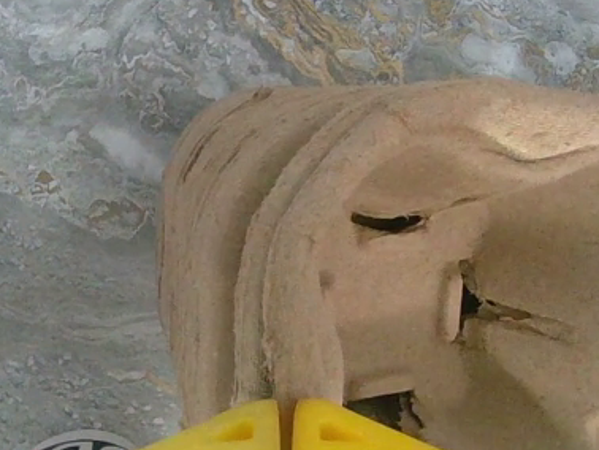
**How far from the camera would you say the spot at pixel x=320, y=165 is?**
Seen from the camera, the spot at pixel x=320, y=165 lies at a depth of 101 mm.

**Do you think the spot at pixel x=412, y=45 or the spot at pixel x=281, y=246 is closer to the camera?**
Of the spot at pixel x=412, y=45 and the spot at pixel x=281, y=246, the lower depth value goes to the spot at pixel x=281, y=246.

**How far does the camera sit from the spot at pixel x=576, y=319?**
The z-distance from the camera to the spot at pixel x=576, y=319 is 144 mm.

